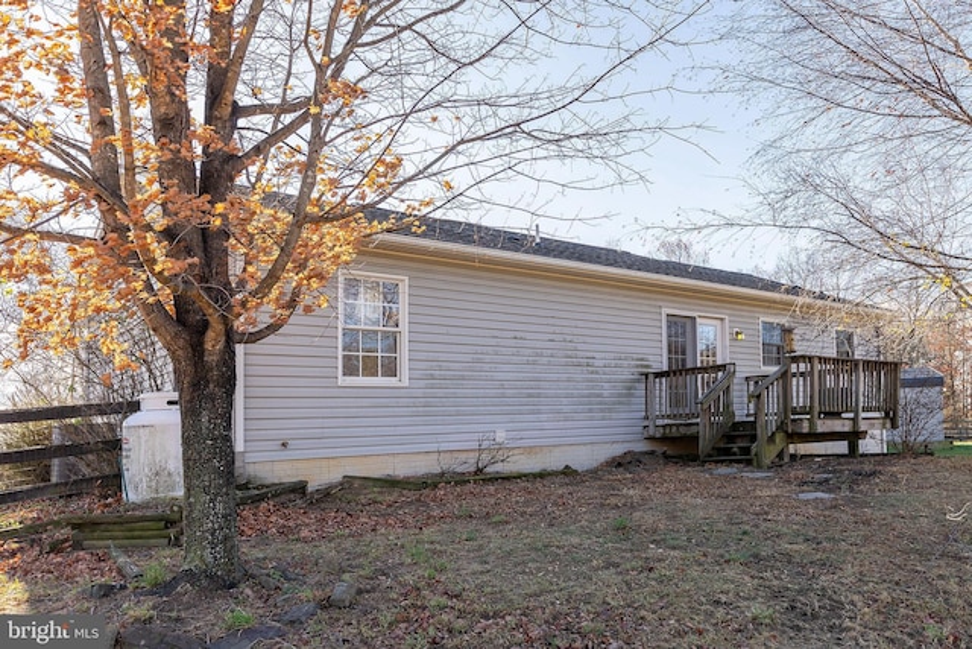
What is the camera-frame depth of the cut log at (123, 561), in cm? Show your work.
Opposite edges: (108, 544), (141, 576)
Real size parallel to the image plane ≈ 31.7 cm
Size in pixels = √((141 - 108)² + (576 - 544)²) = 46 px
Focal length ≈ 700 px
Distance from the camera = focal length × real size / size in pixels = 700 × 31.7 / 46 = 482.4 cm
